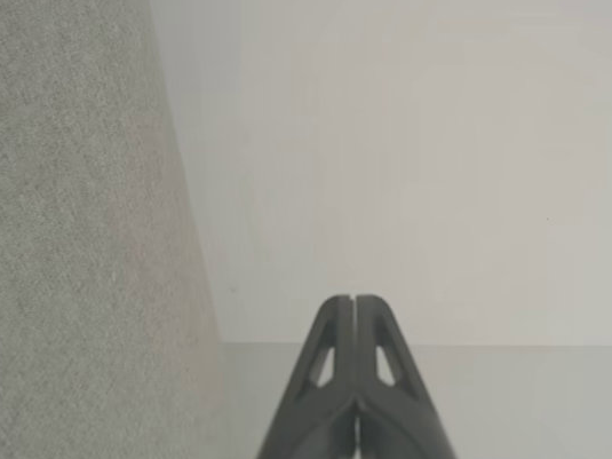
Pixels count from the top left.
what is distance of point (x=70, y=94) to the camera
26.3 cm.
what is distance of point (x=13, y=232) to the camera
21.4 cm.
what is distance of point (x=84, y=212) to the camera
27.1 cm.
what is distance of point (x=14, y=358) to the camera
21.5 cm.
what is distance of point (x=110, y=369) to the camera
29.4 cm.
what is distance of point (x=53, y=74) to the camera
24.6 cm.
